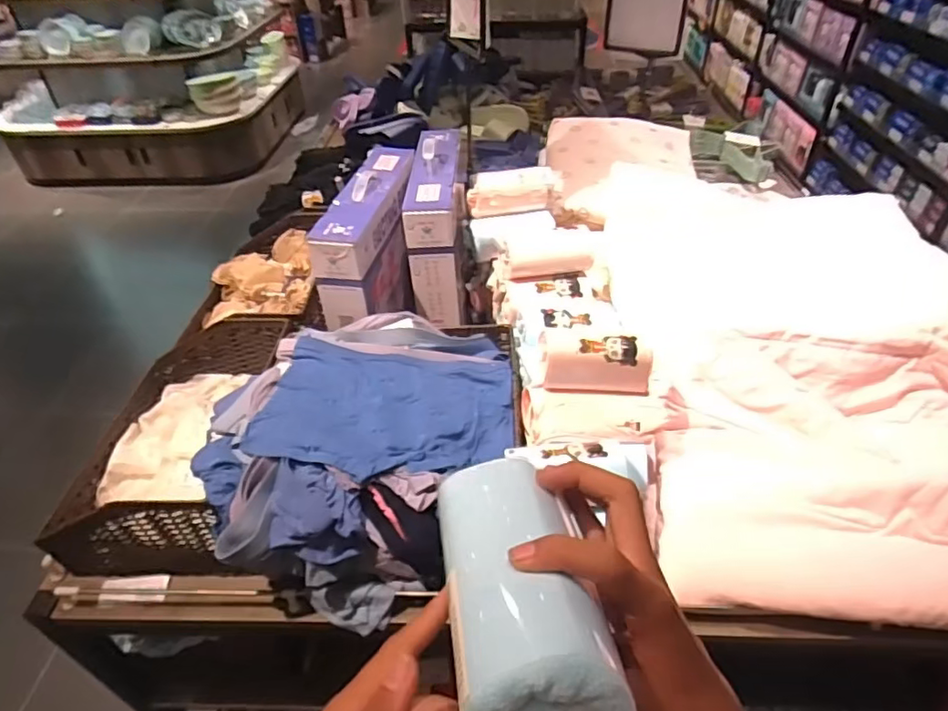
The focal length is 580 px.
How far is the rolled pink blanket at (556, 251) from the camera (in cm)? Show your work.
Edge pixels: (497, 260), (602, 243)
Real span ≈ 19.4 cm
Span in pixels = √((602 - 497)² + (260 - 243)²) = 106 px
Depth = focal length · real span / span in pixels = 580 · 19.4 / 106 = 106.2 cm
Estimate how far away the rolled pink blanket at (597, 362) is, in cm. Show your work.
Edge pixels: (544, 359), (652, 364)
Real span ≈ 16.0 cm
Span in pixels = √((652 - 544)² + (364 - 359)²) = 108 px
Depth = focal length · real span / span in pixels = 580 · 16.0 / 108 = 85.9 cm
